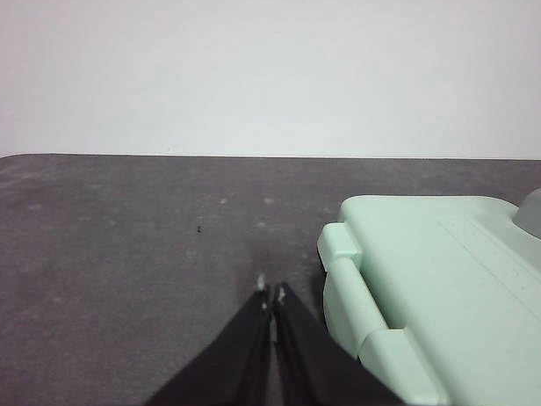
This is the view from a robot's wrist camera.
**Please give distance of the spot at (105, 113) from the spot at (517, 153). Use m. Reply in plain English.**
Around 0.776 metres.

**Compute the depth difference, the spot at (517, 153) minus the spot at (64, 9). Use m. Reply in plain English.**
by 0.184 metres

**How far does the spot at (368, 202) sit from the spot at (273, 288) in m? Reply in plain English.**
It's about 0.119 metres.

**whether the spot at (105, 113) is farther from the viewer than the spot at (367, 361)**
Yes.

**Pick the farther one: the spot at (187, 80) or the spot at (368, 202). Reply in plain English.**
Probably the spot at (187, 80).

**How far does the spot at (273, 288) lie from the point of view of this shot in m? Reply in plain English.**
0.375 metres, roughly.

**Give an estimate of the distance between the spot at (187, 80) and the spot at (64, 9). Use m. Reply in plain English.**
approx 0.204 metres

